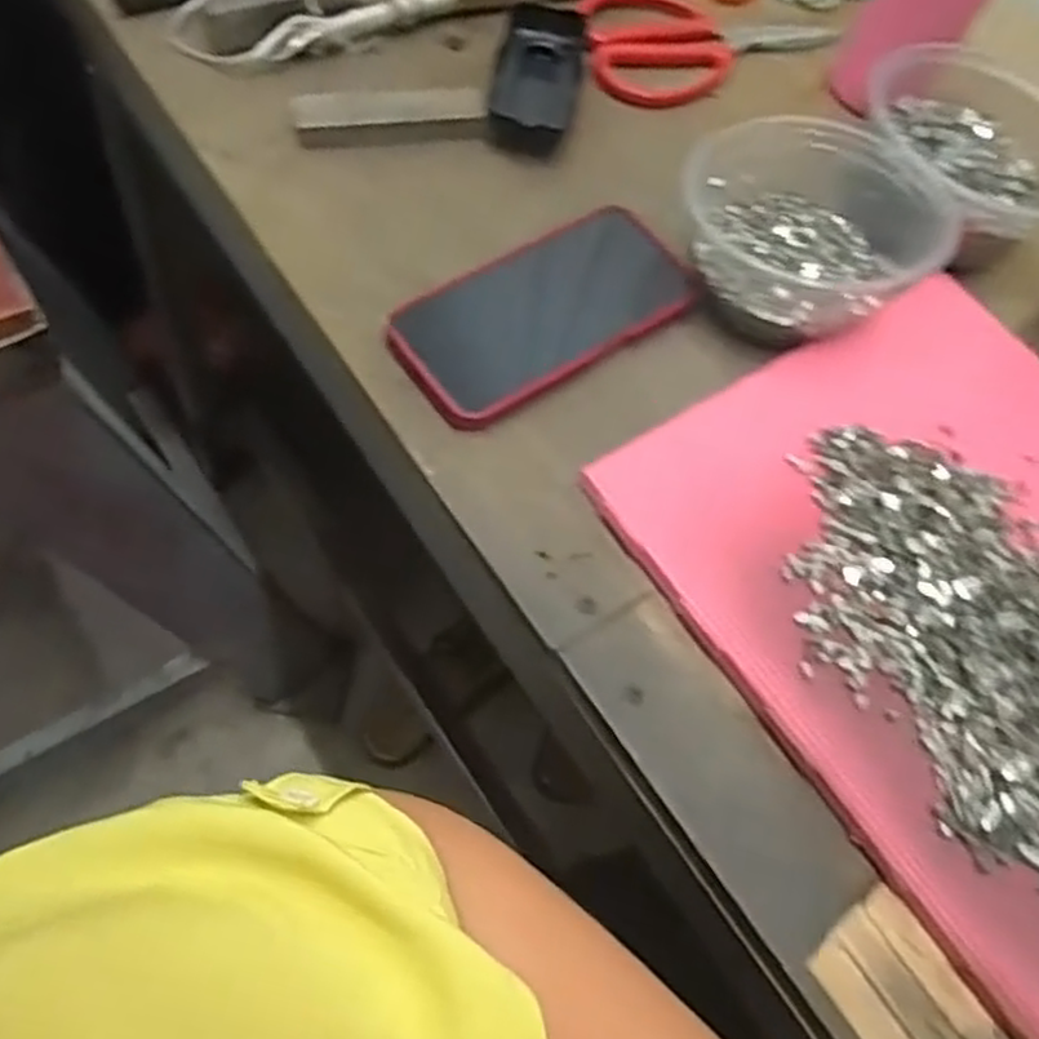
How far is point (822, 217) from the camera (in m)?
0.462
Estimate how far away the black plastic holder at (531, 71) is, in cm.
54.5
